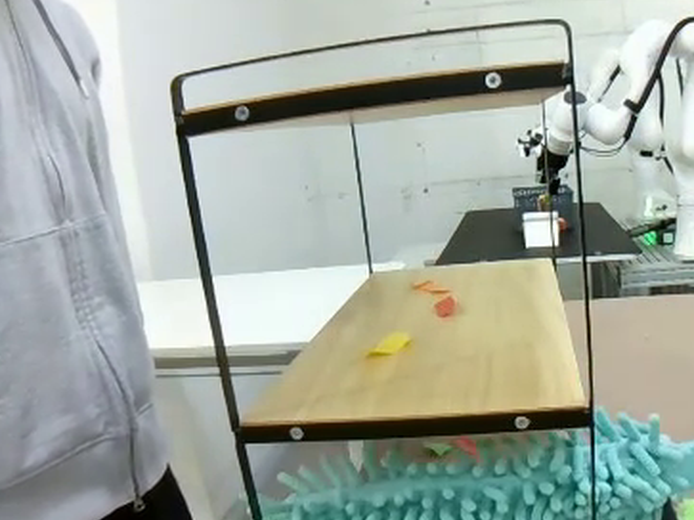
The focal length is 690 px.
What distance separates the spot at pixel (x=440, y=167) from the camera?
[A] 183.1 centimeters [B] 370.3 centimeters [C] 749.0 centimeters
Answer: B
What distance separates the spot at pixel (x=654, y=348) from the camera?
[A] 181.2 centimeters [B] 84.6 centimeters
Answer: B
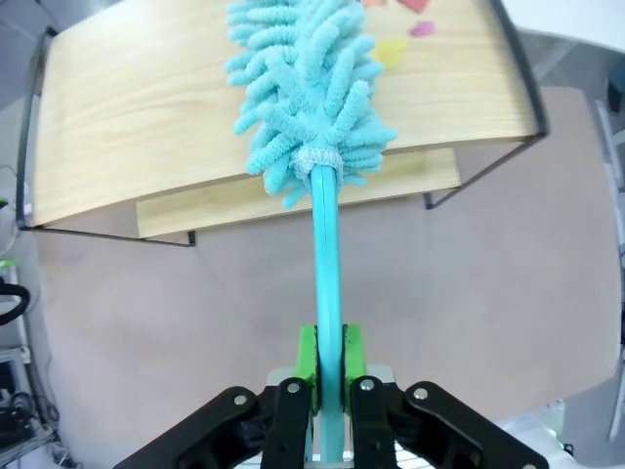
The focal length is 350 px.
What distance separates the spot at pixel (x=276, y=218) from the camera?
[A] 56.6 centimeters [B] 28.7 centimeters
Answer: A
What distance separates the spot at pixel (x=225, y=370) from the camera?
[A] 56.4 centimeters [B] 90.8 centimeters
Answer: A
